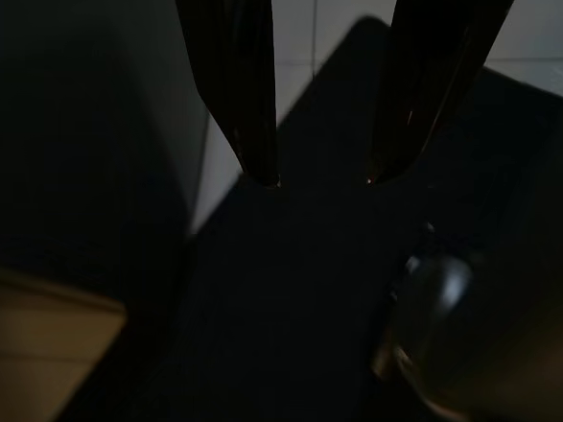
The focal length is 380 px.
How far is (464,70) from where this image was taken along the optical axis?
67 millimetres

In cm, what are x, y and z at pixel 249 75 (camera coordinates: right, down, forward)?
(-0.6, -2.5, 7.2)

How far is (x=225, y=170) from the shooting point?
77.0cm

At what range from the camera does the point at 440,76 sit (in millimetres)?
68

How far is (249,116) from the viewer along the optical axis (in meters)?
0.079

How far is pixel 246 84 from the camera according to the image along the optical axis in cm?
7.3

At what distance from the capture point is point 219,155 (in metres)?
0.779

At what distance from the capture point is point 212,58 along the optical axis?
0.226 feet

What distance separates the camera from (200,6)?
63mm

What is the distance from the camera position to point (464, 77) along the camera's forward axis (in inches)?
2.67
